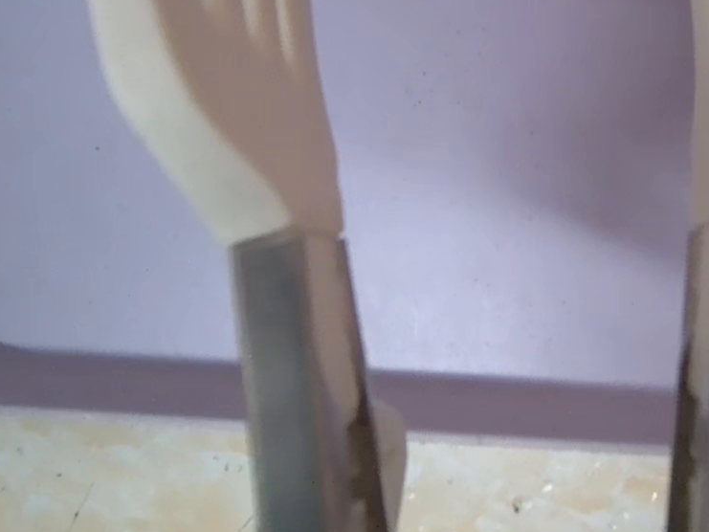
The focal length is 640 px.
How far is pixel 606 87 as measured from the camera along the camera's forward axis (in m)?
0.13

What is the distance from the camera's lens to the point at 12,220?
0.603ft

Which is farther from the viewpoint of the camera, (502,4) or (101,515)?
(101,515)

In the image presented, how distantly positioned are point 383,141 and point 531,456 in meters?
0.09

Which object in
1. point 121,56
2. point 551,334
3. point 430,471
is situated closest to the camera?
point 121,56

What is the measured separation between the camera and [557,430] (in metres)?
0.16

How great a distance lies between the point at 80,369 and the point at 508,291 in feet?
0.36

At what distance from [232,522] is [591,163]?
135mm

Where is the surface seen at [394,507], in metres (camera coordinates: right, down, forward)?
(0.007, 0.029, 0.093)

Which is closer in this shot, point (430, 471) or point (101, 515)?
point (430, 471)

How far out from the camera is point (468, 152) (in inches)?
5.61

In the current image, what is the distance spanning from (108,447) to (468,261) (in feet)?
0.36

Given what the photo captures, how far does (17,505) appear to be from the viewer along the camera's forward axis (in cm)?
22.0

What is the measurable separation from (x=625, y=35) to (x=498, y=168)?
0.130ft

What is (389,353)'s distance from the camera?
0.549 ft

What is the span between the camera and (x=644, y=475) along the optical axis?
0.534 feet

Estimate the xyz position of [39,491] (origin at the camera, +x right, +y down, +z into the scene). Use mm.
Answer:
(-80, 54, 216)

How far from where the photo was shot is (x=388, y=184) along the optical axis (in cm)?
15.1

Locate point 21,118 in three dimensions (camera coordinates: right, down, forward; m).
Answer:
(-0.075, -0.034, 0.173)

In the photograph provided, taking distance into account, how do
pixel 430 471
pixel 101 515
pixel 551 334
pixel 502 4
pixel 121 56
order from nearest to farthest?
pixel 121 56 < pixel 502 4 < pixel 551 334 < pixel 430 471 < pixel 101 515

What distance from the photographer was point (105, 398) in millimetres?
188

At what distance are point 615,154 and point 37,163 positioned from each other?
0.14 meters
